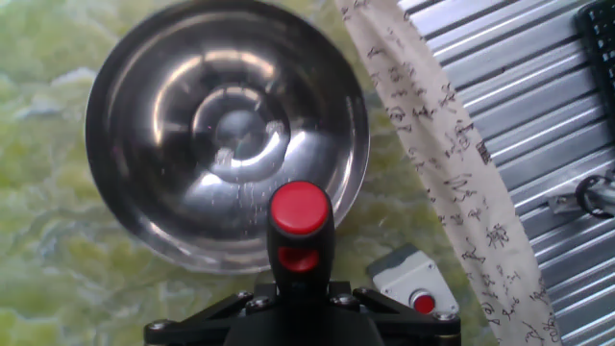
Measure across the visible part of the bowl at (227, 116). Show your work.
Real size ≈ 27.8 cm
Edges: (108, 206), (343, 57)
Apparent size = √((343 − 108)² + (206 − 57)²) = 278 px
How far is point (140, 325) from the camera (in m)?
0.572
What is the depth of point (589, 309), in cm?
64.0
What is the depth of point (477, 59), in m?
0.582
